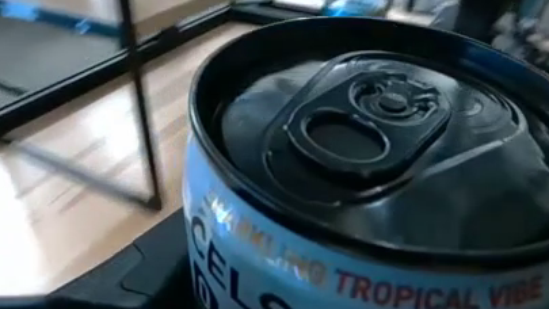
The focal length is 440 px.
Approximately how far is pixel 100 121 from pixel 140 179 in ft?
0.38

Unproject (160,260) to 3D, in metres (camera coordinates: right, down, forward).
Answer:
(-0.018, 0.016, 0.070)

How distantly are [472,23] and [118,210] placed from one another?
472 millimetres

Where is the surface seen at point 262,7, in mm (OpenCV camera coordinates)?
(-20, -243, 715)

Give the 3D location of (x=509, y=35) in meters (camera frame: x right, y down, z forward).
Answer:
(0.305, -0.154, 0.550)

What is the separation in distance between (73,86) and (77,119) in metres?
0.06

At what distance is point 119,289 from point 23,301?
0.081 ft

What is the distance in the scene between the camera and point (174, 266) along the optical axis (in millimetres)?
68

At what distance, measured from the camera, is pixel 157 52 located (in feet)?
1.92

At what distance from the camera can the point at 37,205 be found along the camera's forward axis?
0.35 meters

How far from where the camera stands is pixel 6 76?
8.359ft

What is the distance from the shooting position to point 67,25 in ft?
0.93

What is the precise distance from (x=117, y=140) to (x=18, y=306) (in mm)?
411

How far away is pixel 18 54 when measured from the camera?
110.23 inches

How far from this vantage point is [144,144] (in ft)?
1.00

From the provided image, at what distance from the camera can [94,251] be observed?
0.31 metres

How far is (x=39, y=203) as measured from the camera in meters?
0.35

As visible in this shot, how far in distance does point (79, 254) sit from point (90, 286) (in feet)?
0.90
